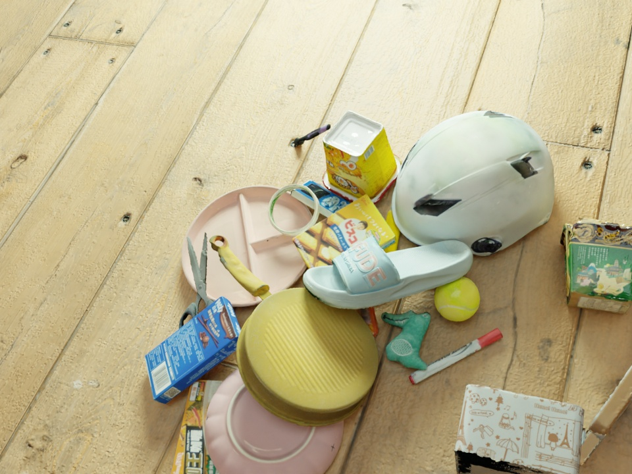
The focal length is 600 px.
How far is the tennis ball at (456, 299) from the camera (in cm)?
87.0
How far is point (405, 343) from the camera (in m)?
0.86
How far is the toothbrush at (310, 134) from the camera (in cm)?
103.1
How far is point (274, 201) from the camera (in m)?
0.98
